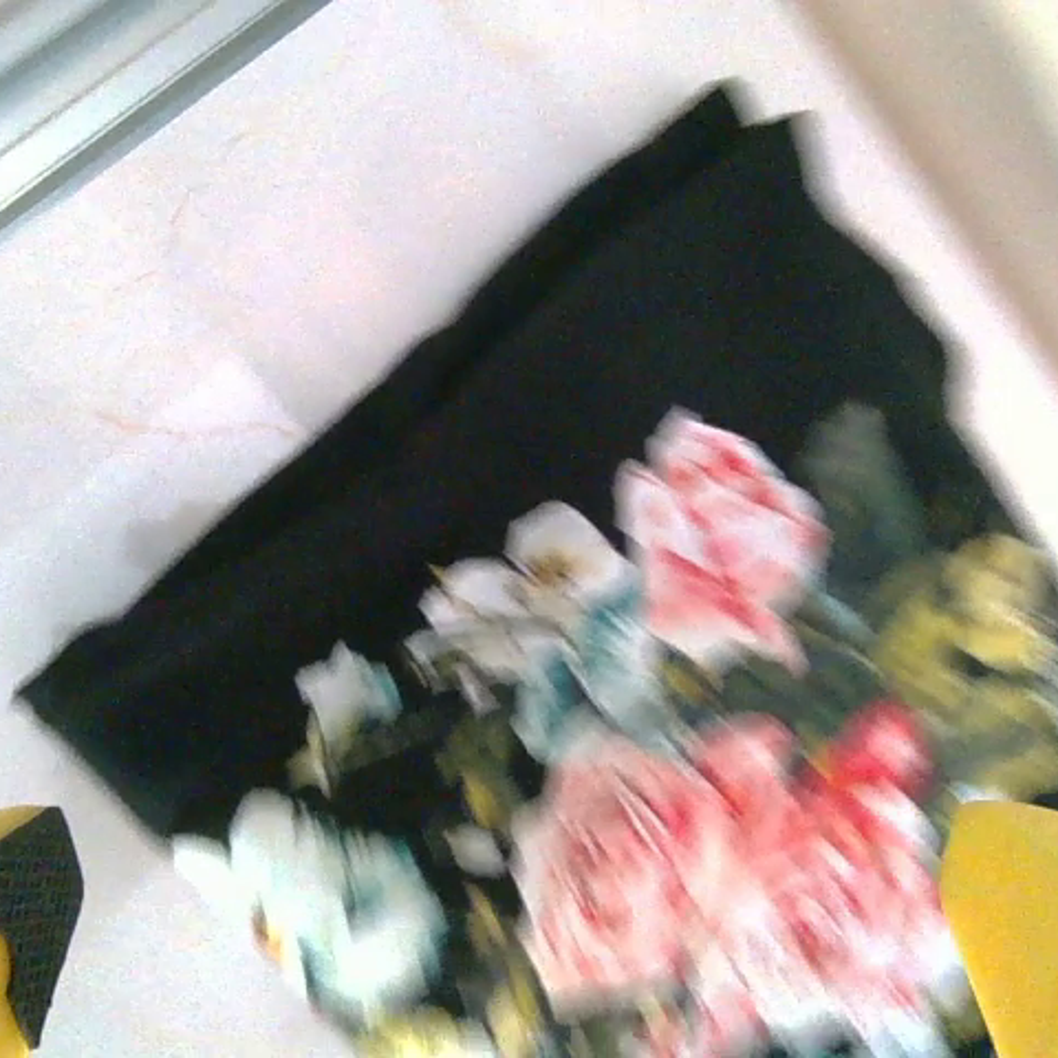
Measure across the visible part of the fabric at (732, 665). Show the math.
Real size: about 20.2 cm
Opposite edges: (332, 1020), (968, 457)
Apparent size = sqrt((968 - 332)^2 + (1020 - 457)^2) = 849 px
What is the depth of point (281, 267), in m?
0.214
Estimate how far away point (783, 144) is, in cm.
21.2
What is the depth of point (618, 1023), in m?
0.194
